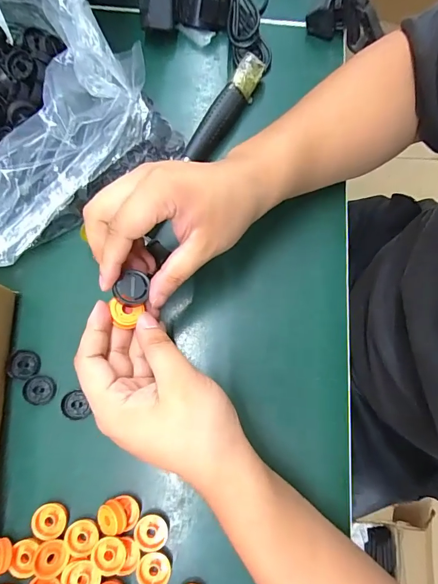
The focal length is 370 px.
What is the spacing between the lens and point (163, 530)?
11.18 inches

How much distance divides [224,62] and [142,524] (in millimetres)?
455

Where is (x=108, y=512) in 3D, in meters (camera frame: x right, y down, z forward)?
(-0.086, 0.172, 0.277)

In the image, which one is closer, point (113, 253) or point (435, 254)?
point (113, 253)

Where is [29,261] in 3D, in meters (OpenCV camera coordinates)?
(-0.175, -0.027, 0.346)

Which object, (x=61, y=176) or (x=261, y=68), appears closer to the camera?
(x=61, y=176)

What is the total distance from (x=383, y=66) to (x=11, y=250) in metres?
0.35

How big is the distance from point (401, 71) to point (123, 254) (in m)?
0.28

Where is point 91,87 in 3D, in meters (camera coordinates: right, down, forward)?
(-0.110, -0.176, 0.332)

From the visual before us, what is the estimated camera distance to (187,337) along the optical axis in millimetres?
332

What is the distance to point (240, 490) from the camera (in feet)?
0.70

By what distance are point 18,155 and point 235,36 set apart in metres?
0.24

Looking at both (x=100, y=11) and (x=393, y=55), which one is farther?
(x=100, y=11)

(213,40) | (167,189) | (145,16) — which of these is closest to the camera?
(167,189)

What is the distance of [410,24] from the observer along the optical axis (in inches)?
12.68

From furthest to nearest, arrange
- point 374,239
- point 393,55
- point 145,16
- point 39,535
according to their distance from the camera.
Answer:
point 374,239, point 145,16, point 393,55, point 39,535

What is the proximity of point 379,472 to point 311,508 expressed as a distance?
23.2 centimetres

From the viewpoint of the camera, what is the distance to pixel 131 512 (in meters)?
0.29

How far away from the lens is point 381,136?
1.084 feet

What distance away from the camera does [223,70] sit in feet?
1.35

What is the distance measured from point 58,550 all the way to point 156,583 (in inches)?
3.15

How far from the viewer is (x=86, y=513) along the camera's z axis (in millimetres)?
292

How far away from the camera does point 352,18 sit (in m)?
0.41
